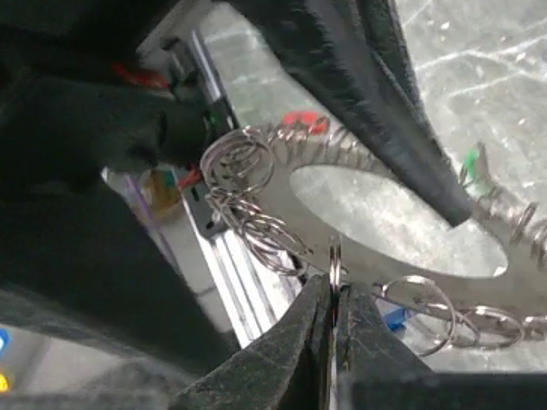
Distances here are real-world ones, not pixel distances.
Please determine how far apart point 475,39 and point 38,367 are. Roughly 629 millimeters
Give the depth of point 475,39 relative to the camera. Roughly 445 millimeters
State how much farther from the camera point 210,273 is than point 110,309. Roughly 435 millimeters
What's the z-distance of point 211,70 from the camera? Roughly 600 millimeters
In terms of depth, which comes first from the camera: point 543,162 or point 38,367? Point 543,162
